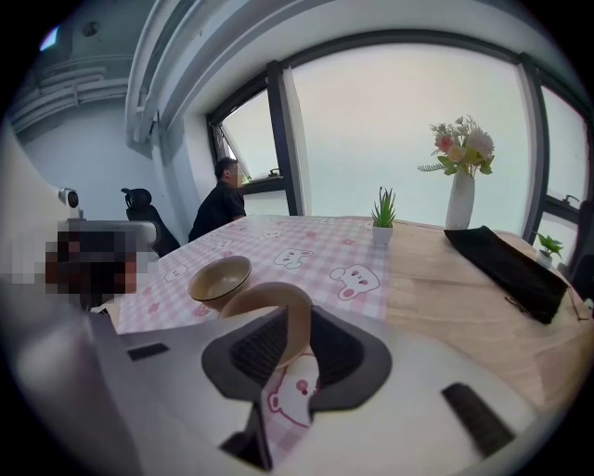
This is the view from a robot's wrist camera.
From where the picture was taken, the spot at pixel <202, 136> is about 1089 millimetres away.
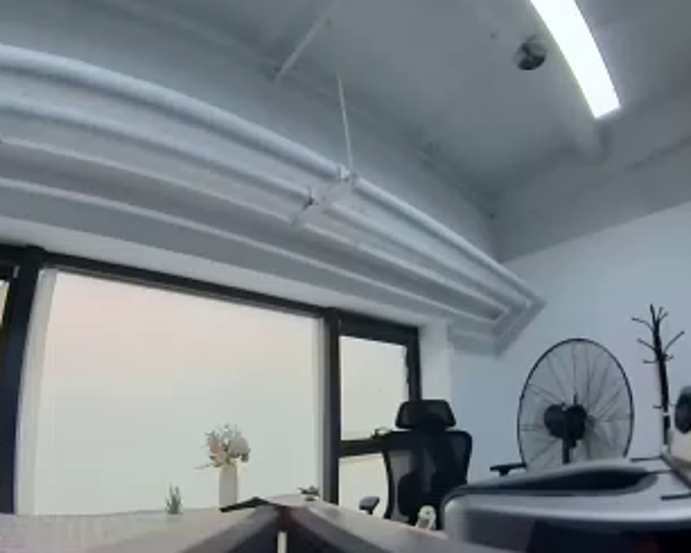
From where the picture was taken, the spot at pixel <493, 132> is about 2881 millimetres away.
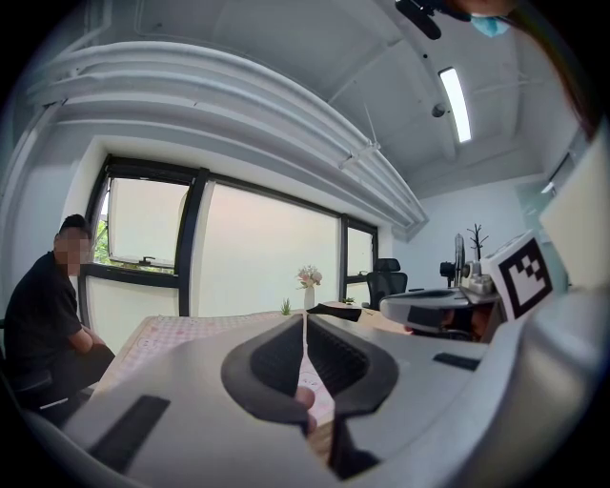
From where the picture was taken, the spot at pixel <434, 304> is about 110 millimetres away.
